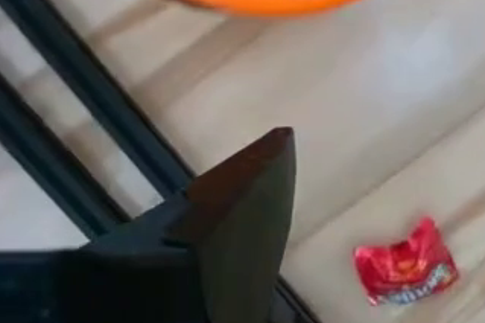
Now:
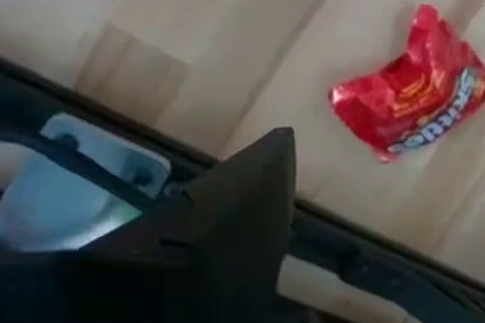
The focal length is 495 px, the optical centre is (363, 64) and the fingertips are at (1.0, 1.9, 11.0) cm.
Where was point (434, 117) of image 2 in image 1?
[413, 288]
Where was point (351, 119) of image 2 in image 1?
[362, 270]
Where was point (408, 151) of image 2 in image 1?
[390, 303]
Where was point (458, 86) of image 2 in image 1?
[433, 273]
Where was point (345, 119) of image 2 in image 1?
[358, 269]
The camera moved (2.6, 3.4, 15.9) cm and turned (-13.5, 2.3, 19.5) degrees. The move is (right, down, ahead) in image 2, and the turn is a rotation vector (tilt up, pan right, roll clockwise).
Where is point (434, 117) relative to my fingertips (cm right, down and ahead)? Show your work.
Same point in image 1: (413, 288)
Lens distortion: small, but the shift is too small to rely on once the turn is undone
Depth by eye ≈ 23.5 cm
Right of the camera = (x - centre x) × depth / focal length = (434 - 363) × 23.5 / 495 = 3.4 cm
Down from the camera = (y - centre y) × depth / focal length = (117 - 64) × 23.5 / 495 = 2.5 cm
From the fingertips = (right, down, depth) - fingertips = (3.4, 2.5, 23.5) - (1.0, 1.9, 11.0) = (2.4, 0.6, 12.5) cm
Is that point where the fingertips would close? no
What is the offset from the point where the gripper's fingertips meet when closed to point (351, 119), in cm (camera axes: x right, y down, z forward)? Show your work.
Same point in image 1: (362, 270)
Lens distortion: small
Without the rotation = (362, 270) rotated by (13.5, -2.3, -19.5) degrees = (389, 138)
Shift in x = 389 - 351 = 38 px
Pixels from centre = 389 - 363 = 26 px
Depth = (focal length × move right - pixels from centre × move ahead) / shift = (495 × 2.6 - 26 × 15.9) / 38 = (1287 - 413.4) / 38 = 873.6 / 38 = 23.0 cm
Right of the camera = (x - centre x) × depth / focal length = (351 - 363) × 23.0 / 495 = -0.6 cm
Down from the camera = (y - centre y) × depth / focal length = (119 - 64) × 23.0 / 495 = 2.6 cm
From the fingertips = (right, down, depth) - fingertips = (-0.6, 2.6, 23.0) - (1.0, 1.9, 11.0) = (-1.6, 0.7, 12.0) cm
Is that point where the fingertips would close? no
